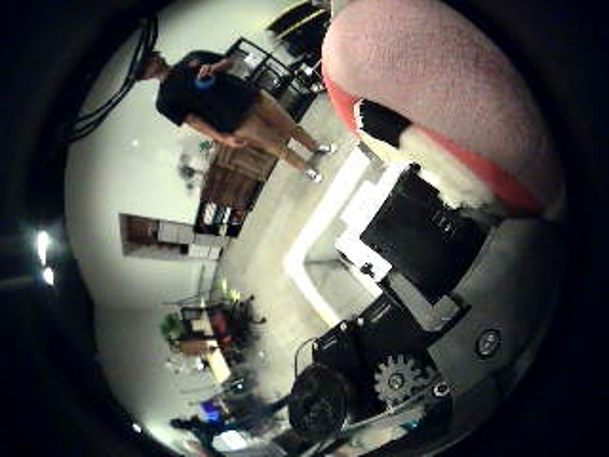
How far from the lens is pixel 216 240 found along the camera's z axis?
2402mm

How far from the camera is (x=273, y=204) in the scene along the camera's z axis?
1.947 meters

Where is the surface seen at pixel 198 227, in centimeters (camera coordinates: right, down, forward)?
(-166.4, 4.1, 198.5)

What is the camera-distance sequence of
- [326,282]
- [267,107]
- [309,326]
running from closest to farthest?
[326,282], [267,107], [309,326]

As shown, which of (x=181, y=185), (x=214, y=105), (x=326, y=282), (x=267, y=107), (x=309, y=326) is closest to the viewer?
(x=326, y=282)

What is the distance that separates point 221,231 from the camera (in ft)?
7.350

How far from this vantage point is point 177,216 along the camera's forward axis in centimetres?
175.0

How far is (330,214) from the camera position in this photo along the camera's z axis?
0.769 feet

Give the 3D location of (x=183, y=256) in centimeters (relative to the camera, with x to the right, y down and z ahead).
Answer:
(-242.5, 63.3, 234.9)

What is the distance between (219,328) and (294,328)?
117.3 centimetres

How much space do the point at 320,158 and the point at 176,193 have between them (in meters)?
2.010

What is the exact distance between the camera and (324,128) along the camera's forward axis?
1553 mm

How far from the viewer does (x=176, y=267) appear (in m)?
2.315

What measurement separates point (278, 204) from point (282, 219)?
0.238 metres

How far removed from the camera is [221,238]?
245.9 centimetres

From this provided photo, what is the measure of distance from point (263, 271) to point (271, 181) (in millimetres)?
1303

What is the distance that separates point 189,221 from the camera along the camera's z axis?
6.244ft

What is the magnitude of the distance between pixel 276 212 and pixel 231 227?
1.066 metres

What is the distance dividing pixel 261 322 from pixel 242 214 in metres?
1.727

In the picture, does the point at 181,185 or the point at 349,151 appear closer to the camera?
the point at 349,151

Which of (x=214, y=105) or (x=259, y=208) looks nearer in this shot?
(x=214, y=105)

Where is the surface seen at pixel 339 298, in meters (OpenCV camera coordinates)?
(0.065, 0.130, 0.235)

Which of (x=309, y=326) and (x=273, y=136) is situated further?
(x=309, y=326)
